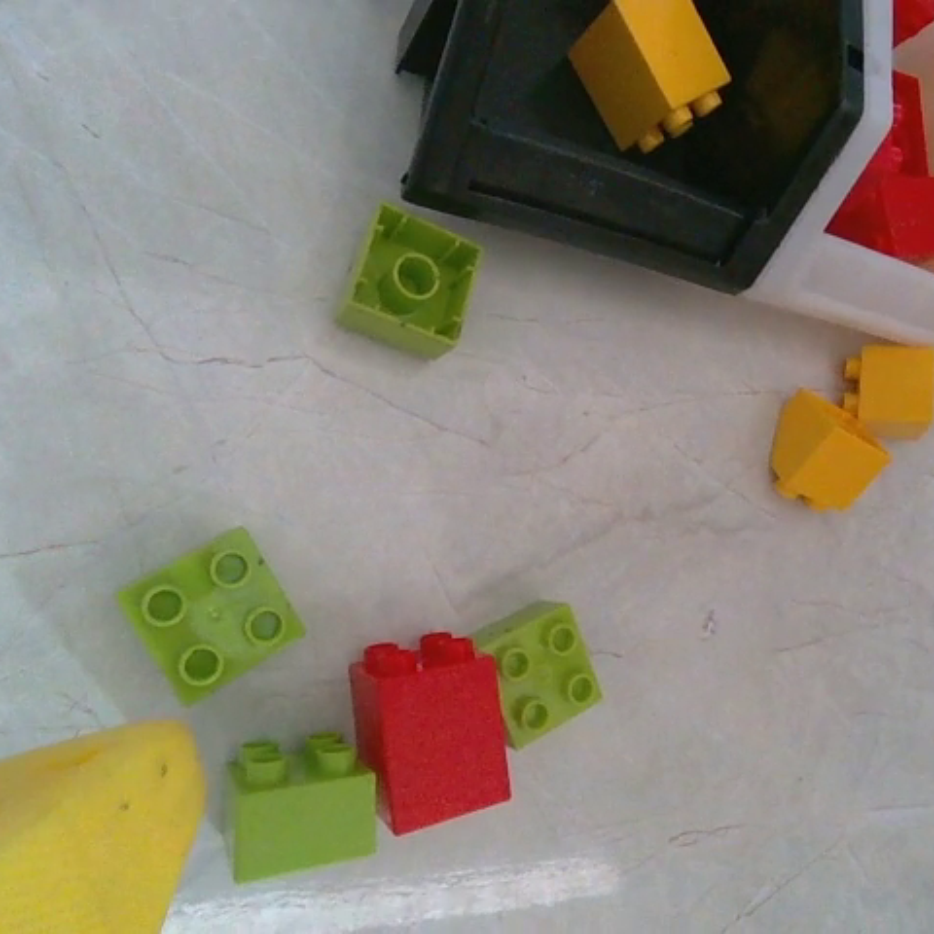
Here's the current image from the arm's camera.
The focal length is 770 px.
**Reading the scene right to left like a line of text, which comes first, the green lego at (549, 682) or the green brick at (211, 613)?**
the green lego

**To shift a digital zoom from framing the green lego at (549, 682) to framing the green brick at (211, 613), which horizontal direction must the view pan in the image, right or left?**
left

